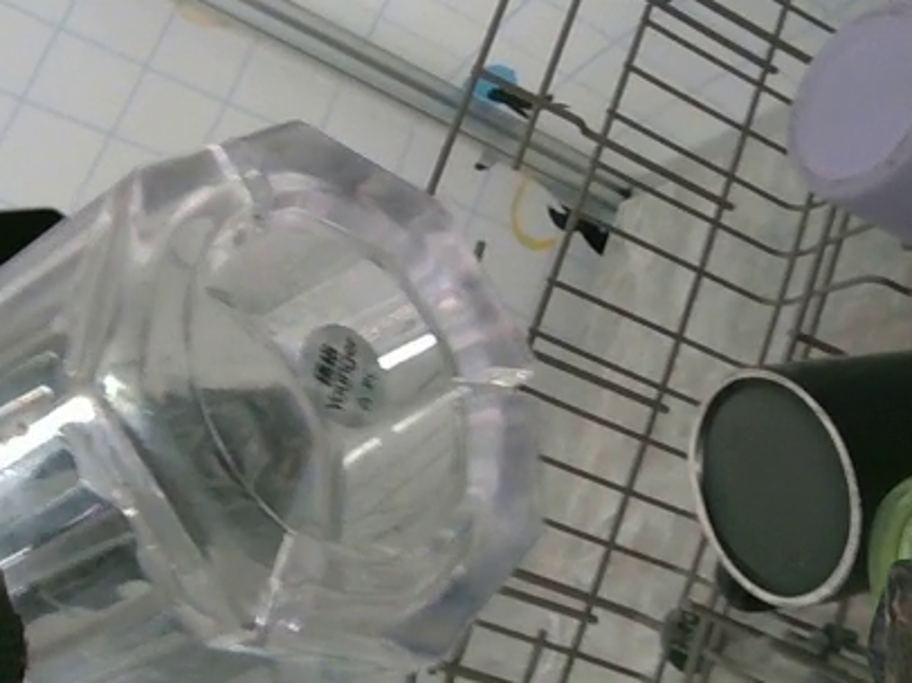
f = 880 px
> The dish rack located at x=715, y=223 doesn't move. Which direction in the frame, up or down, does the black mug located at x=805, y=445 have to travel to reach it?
up
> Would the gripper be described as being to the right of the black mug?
no
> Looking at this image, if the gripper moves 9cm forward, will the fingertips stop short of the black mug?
yes
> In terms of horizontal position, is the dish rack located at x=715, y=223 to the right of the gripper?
yes
